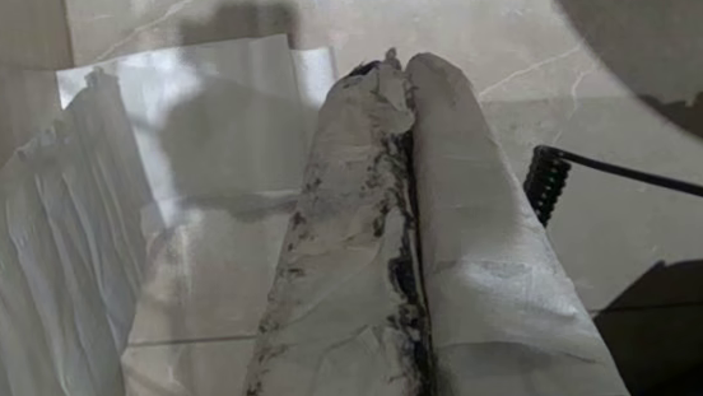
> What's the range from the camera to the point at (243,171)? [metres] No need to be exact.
Roughly 0.57 m.
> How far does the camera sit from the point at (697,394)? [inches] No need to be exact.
Roughly 22 in.
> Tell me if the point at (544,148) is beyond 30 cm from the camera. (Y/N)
Y.
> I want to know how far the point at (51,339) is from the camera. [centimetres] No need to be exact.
Roughly 27 cm.
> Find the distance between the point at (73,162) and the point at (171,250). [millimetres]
Roughly 241 mm.
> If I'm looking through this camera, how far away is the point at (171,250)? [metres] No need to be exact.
Roughly 0.59 m.
